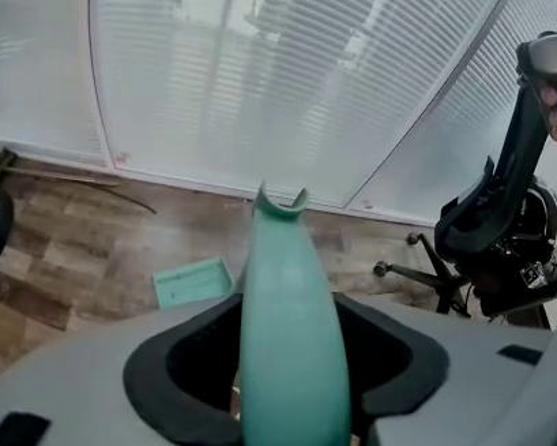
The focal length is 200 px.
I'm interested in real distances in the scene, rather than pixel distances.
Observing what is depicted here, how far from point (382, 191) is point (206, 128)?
871mm

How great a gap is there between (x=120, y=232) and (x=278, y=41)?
2.656ft

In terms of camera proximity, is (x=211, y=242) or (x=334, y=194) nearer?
(x=211, y=242)

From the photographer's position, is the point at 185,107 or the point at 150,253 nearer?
the point at 185,107

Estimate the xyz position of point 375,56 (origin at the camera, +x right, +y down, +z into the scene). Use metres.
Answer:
(0.286, -0.484, 0.451)

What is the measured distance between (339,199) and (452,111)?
2.141 ft

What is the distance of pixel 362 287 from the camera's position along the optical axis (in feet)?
2.863

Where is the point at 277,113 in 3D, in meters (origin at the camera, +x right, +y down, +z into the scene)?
(-0.006, -0.355, 0.610)

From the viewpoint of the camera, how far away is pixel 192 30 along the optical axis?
37.6 cm

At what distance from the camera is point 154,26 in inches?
13.65

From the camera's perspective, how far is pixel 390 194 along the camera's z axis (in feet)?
3.276

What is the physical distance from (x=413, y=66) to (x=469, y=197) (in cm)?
51.9

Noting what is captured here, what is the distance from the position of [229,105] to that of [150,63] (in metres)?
0.272

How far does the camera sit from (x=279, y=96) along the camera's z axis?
55.9 centimetres

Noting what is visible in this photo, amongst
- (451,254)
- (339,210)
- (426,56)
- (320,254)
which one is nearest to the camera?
(426,56)

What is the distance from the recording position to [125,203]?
709 mm

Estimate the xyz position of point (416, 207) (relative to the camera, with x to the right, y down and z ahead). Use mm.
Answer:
(851, -74, 1126)

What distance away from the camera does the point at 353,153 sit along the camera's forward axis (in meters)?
0.767

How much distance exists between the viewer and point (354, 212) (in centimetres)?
107.6

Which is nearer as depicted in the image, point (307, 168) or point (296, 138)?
point (296, 138)

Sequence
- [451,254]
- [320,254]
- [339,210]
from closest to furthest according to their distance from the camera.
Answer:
[451,254], [320,254], [339,210]

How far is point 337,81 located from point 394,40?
217 millimetres

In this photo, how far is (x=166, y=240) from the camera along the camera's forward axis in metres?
0.705
